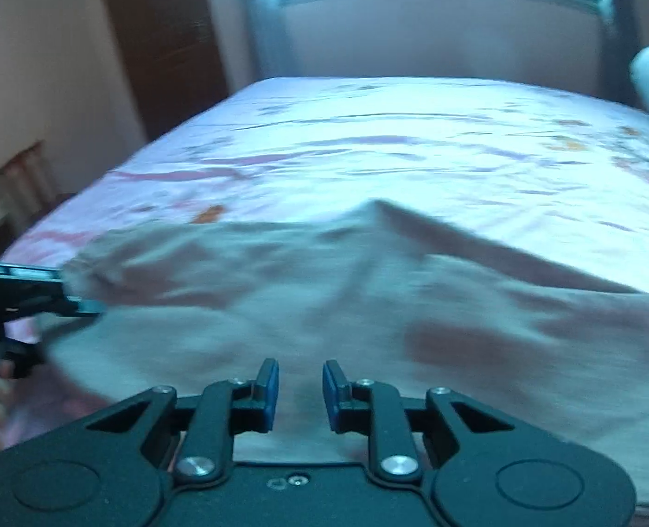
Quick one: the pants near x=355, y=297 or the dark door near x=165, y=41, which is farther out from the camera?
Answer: That's the dark door.
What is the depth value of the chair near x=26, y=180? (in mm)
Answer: It's roughly 1378 mm from the lens.
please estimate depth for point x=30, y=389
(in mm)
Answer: Around 213 mm.
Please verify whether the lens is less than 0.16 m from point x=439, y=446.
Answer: yes
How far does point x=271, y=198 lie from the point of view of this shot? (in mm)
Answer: I'd estimate 425 mm.
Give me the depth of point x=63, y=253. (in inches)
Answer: Maybe 16.4 in.
